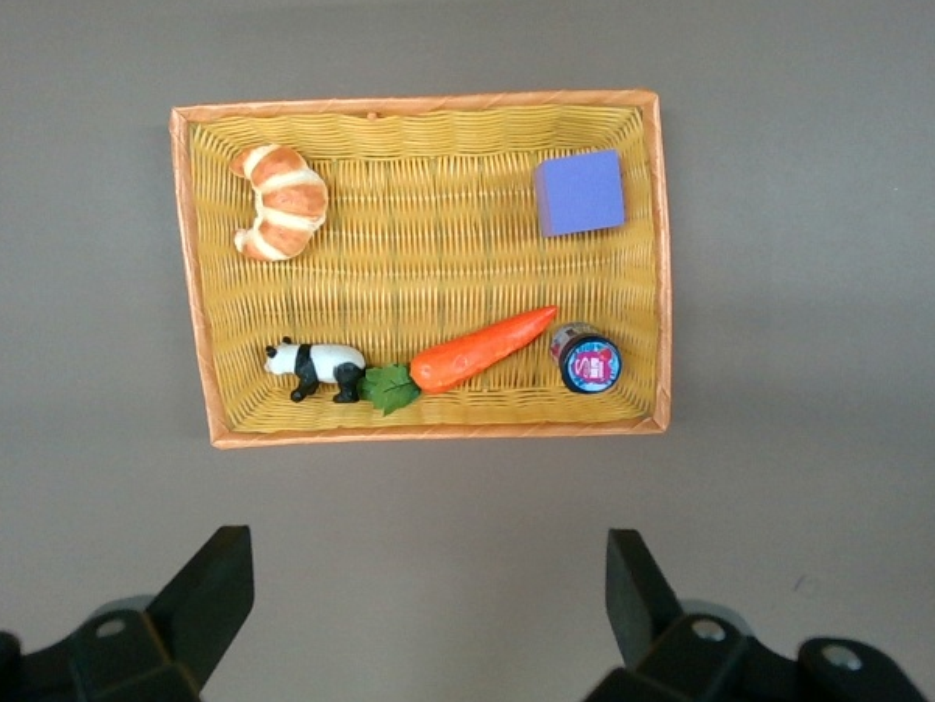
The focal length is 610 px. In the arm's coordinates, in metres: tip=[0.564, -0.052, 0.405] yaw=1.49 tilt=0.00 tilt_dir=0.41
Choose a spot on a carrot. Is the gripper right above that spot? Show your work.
Carrot: pixel (447, 365)
Spot straight below the gripper: (455, 369)
Gap right in the image ≈ -0.006 m
Gap up in the image ≈ 0.004 m
Image right, in the arm's axes = (cos(yaw), sin(yaw)) = (cos(1.49), sin(1.49)) = (0.081, 0.997)
Image up, in the arm's axes = (-sin(yaw), cos(yaw)) = (-0.997, 0.081)
Move = gap right * image right + gap up * image up = -0.006 * (0.081, 0.997) + 0.004 * (-0.997, 0.081) = (-0.004, -0.006) m
New position = tip + move = (0.564, -0.052) + (-0.004, -0.006) = (0.560, -0.058) m
Distance to move = sqrt((-0.004)^2 + (-0.006)^2) = 0.007 m
Lined up (within 0.02 m)? 0.007 < 0.02, so yes
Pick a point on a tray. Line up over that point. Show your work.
Tray: pixel (428, 251)
Spot straight below the gripper: (455, 369)
Gap right in the image ≈ -0.022 m
Gap up in the image ≈ 0.104 m
Image right, in the arm's axes = (cos(yaw), sin(yaw)) = (cos(1.49), sin(1.49)) = (0.081, 0.997)
Image up, in the arm's axes = (-sin(yaw), cos(yaw)) = (-0.997, 0.081)
Move = gap right * image right + gap up * image up = -0.022 * (0.081, 0.997) + 0.104 * (-0.997, 0.081) = (-0.105, -0.014) m
New position = tip + move = (0.564, -0.052) + (-0.105, -0.014) = (0.459, -0.066) m
Distance to move = sqrt((-0.105)^2 + (-0.014)^2) = 0.106 m
Lined up before the move (within 0.02 m)? 0.106 >= 0.02, so no
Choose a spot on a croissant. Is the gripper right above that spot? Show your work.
Croissant: pixel (291, 190)
Spot straight below the gripper: (455, 369)
Gap right in the image ≈ -0.131 m
Gap up in the image ≈ 0.153 m
Image right, in the arm's axes = (cos(yaw), sin(yaw)) = (cos(1.49), sin(1.49)) = (0.081, 0.997)
Image up, in the arm's axes = (-sin(yaw), cos(yaw)) = (-0.997, 0.081)
Move = gap right * image right + gap up * image up = -0.131 * (0.081, 0.997) + 0.153 * (-0.997, 0.081) = (-0.163, -0.118) m
New position = tip + move = (0.564, -0.052) + (-0.163, -0.118) = (0.401, -0.170) m
Distance to move = sqrt((-0.163)^2 + (-0.118)^2) = 0.201 m
Lined up (within 0.02 m)? 0.201 >= 0.02, so no
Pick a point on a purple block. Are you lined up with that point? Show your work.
Purple block: pixel (577, 189)
Spot straight below the gripper: (455, 369)
Gap right in the image ≈ 0.102 m
Gap up in the image ≈ 0.148 m
Image right, in the arm's axes = (cos(yaw), sin(yaw)) = (cos(1.49), sin(1.49)) = (0.081, 0.997)
Image up, in the arm's axes = (-sin(yaw), cos(yaw)) = (-0.997, 0.081)
Move = gap right * image right + gap up * image up = 0.102 * (0.081, 0.997) + 0.148 * (-0.997, 0.081) = (-0.139, 0.114) m
New position = tip + move = (0.564, -0.052) + (-0.139, 0.114) = (0.425, 0.062) m
Distance to move = sqrt((-0.139)^2 + 0.114^2) = 0.180 m
Lined up (within 0.02 m)? 0.180 >= 0.02, so no
